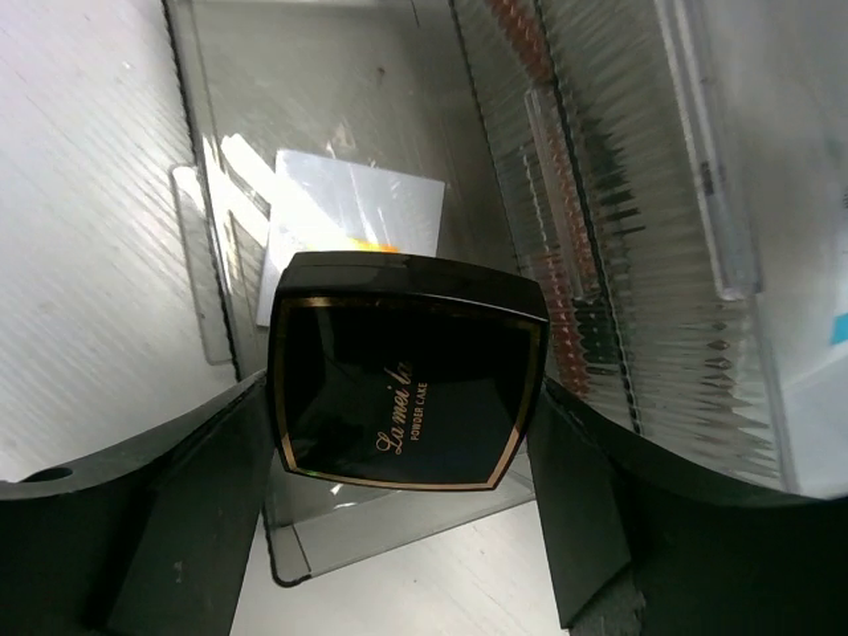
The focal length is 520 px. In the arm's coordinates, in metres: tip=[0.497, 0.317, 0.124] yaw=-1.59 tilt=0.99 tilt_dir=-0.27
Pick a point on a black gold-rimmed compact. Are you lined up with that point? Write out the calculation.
Black gold-rimmed compact: at (407, 358)
Where the gripper would land if lowered vertically: (402, 383)
Gap right in the image ≈ -0.008 m
Gap up in the image ≈ 0.008 m
Image right, in the arm's axes = (cos(yaw), sin(yaw)) = (cos(-1.59), sin(-1.59)) = (-0.019, -1.000)
Image up, in the arm's axes = (-sin(yaw), cos(yaw)) = (1.000, -0.019)
Move = gap right × image right + gap up × image up = -0.008 × (-0.019, -1.000) + 0.008 × (1.000, -0.019) = (0.008, 0.008) m
New position = tip + move = (0.497, 0.317) + (0.008, 0.008) = (0.505, 0.325) m
Length of the move = √(0.008² + 0.008²) = 0.011 m
Lined up (within 0.02 m)? 0.011 < 0.02, so yes
